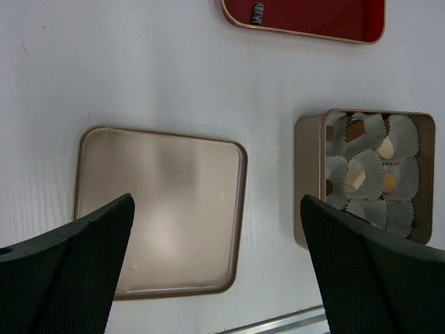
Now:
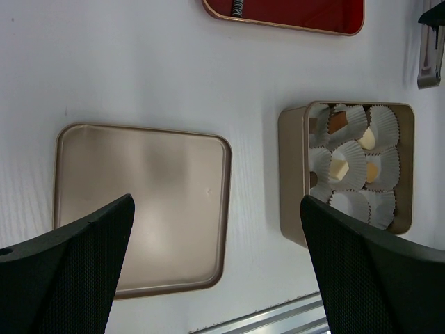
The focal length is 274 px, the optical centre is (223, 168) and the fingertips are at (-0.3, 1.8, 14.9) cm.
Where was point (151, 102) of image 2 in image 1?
[168, 107]
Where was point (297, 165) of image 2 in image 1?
[313, 172]
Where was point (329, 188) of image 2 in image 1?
[345, 197]
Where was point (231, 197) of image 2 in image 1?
[246, 203]
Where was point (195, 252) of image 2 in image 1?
[208, 256]
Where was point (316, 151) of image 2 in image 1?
[332, 159]
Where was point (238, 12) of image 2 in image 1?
[257, 20]
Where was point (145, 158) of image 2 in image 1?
[159, 161]
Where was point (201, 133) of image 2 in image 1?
[217, 138]
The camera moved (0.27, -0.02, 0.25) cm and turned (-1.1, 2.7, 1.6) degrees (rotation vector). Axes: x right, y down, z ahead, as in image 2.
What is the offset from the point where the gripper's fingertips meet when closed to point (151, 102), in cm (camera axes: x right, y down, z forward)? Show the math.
Same point in image 1: (168, 107)
Lens distortion: small
Without the rotation = (168, 107) rotated by (1.1, -2.7, -1.6) degrees = (152, 103)
Shift in x = 152 − 151 = 1 px, too small to triangulate
Estimated depth ≈ 30.1 cm
Right of the camera = (x − centre x) × depth / focal length = (151 − 223) × 30.1 / 274 = -7.9 cm
Down from the camera = (y − centre y) × depth / focal length = (102 − 168) × 30.1 / 274 = -7.3 cm
From the fingertips = (right, down, depth) − fingertips = (-7.9, -7.3, 30.1) − (-0.3, 1.8, 14.9) = (-7.6, -9.1, 15.2) cm
Would the fingertips close on that exact spot? no
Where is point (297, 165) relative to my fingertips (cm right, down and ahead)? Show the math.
Same point in image 1: (313, 172)
Lens distortion: small
Without the rotation = (313, 172) rotated by (1.1, -2.7, -1.6) degrees = (299, 164)
Shift in x = 299 − 297 = 2 px, too small to triangulate
Estimated depth ≈ 33.1 cm
Right of the camera ≈ 9.1 cm
Down from the camera ≈ -0.4 cm
From the fingertips = (right, down, depth) − fingertips = (9.1, -0.4, 33.1) − (-0.3, 1.8, 14.9) = (9.4, -2.2, 18.2) cm
Would the fingertips close on that exact spot? no
